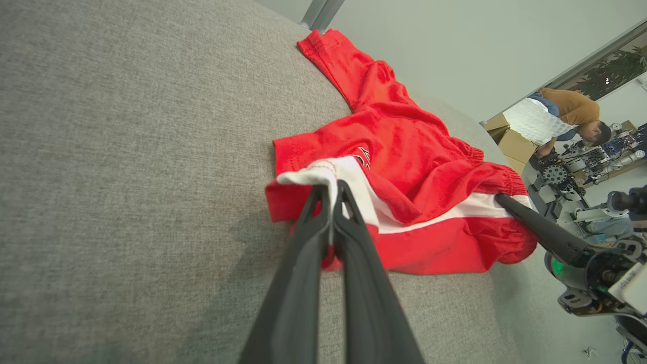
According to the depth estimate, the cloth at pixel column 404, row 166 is 0.220 m from the camera.
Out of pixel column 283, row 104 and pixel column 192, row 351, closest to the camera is pixel column 192, row 351.
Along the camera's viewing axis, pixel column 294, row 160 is 0.164 m out.
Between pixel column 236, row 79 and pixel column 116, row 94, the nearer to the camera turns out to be pixel column 116, row 94.
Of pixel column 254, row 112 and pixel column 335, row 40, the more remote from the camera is pixel column 335, row 40.
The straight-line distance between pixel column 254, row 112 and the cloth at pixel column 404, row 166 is 0.135 m.
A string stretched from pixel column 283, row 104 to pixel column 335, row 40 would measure 0.134 m.
